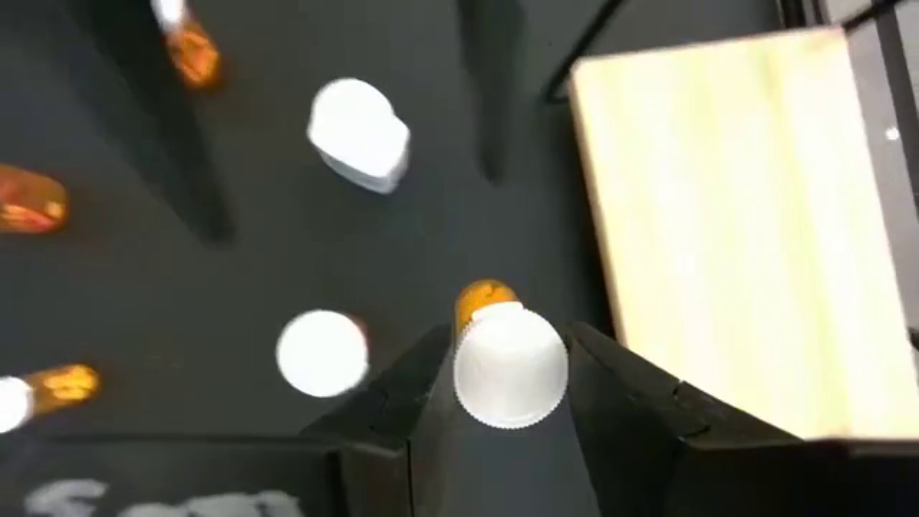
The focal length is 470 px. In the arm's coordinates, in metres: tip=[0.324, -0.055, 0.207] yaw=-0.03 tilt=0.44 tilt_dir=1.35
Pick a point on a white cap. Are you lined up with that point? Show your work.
White cap: pixel (323, 354)
Where the gripper would land: (506, 340)
Offset right in the image ≈ -0.071 m
Offset up in the image ≈ -0.022 m
Image right, in the arm's axes = (cos(yaw), sin(yaw)) = (cos(-0.03), sin(-0.03)) = (1.000, -0.030)
Image up, in the arm's axes = (-sin(yaw), cos(yaw)) = (0.030, 1.000)
Move = offset right × image right + offset up × image up = -0.071 × (1.000, -0.030) + (-0.022) × (0.030, 1.000) = (-0.072, -0.020) m
Target = tip + move = (0.324, -0.055) + (-0.072, -0.020) = (0.252, -0.075) m
Length of the move = √((-0.072)² + (-0.020)²) = 0.075 m
Lined up (within 0.02 m)? 0.075 ≥ 0.02, so no
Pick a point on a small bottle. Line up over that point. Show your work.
Small bottle: pixel (62, 387)
Where the gripper would land: (506, 340)
Offset right in the image ≈ -0.228 m
Offset up in the image ≈ -0.046 m
Image right, in the arm's axes = (cos(yaw), sin(yaw)) = (cos(-0.03), sin(-0.03)) = (1.000, -0.030)
Image up, in the arm's axes = (-sin(yaw), cos(yaw)) = (0.030, 1.000)
Move = offset right × image right + offset up × image up = -0.228 × (1.000, -0.030) + (-0.046) × (0.030, 1.000) = (-0.229, -0.039) m
Target = tip + move = (0.324, -0.055) + (-0.229, -0.039) = (0.095, -0.094) m
Length of the move = √((-0.229)² + (-0.039)²) = 0.232 m
Lined up to begin with (within 0.02 m)? 0.232 ≥ 0.02, so no
